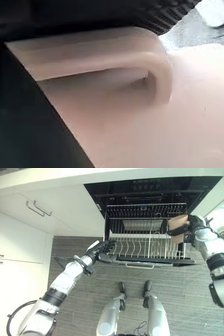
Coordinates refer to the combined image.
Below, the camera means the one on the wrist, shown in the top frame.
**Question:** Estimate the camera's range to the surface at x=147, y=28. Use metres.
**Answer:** 0.08 m

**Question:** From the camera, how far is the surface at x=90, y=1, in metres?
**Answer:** 0.06 m

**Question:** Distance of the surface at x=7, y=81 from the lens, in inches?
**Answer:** 2 in

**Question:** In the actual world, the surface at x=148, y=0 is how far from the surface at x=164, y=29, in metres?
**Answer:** 0.03 m

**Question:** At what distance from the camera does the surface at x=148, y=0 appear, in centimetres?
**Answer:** 6 cm

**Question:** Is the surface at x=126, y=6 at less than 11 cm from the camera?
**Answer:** Yes

